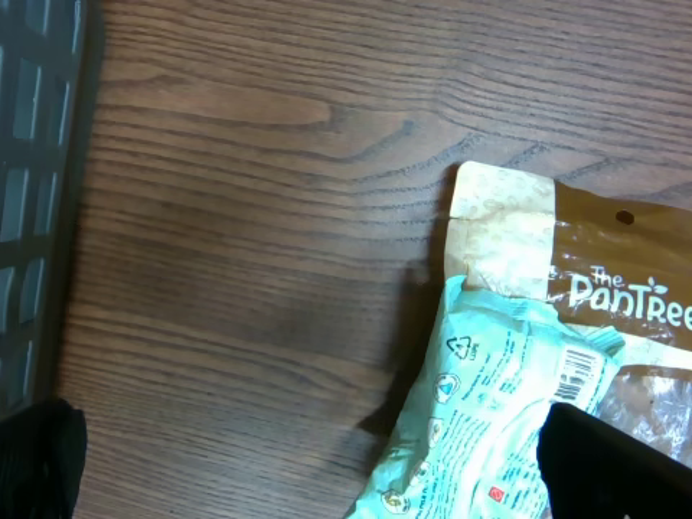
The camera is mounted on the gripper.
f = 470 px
from the fingertips, is the teal packet near (512, 365) under 5.3 cm away -> no
Along the line the hand is pointing, how far ahead of the fingertips does the PanTree pouch near (640, 267) lie? A rough figure will do. -> 10 cm
sideways offset the PanTree pouch near (640, 267) vs gripper
A rough figure will do. -> right 14 cm
